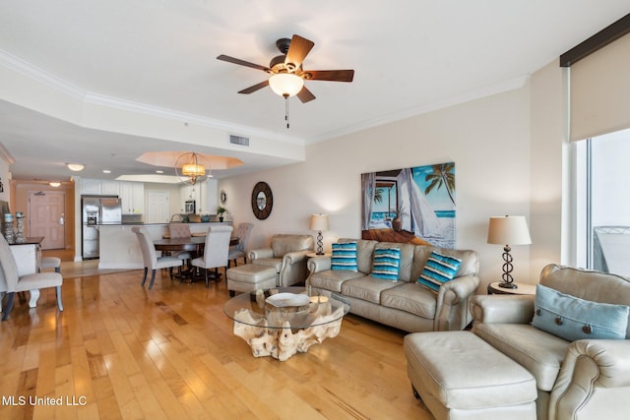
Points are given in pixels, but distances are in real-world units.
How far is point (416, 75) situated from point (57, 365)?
4.11 metres

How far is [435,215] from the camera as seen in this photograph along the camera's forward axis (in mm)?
3527

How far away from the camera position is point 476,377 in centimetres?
149

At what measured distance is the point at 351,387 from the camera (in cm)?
208

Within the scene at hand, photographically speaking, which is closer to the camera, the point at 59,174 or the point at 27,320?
the point at 27,320

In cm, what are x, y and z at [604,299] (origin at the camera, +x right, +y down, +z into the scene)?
(184, 57, 181)

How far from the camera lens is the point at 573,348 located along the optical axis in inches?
58.6

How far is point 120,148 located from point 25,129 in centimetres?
101

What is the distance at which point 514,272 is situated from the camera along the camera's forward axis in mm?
2953

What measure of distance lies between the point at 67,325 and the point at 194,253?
2425mm

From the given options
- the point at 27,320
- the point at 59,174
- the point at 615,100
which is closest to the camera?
the point at 615,100

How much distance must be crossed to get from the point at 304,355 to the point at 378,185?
8.23 ft

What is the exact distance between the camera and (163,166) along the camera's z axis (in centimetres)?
599

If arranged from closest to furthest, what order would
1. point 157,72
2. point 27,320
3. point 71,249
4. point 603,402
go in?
point 603,402, point 157,72, point 27,320, point 71,249

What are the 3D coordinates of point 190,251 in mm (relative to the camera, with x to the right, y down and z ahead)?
(-2394, 795, 5480)

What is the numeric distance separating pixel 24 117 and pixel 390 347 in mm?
4204

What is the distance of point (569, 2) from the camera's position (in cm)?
184

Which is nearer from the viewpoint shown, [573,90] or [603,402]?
[603,402]

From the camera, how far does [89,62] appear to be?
2484mm

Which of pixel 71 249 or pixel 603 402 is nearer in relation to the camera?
pixel 603 402

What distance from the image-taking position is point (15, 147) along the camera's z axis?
13.4ft

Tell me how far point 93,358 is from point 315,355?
1.92m

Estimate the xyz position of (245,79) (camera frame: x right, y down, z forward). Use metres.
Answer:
(-0.69, -1.31, 2.85)
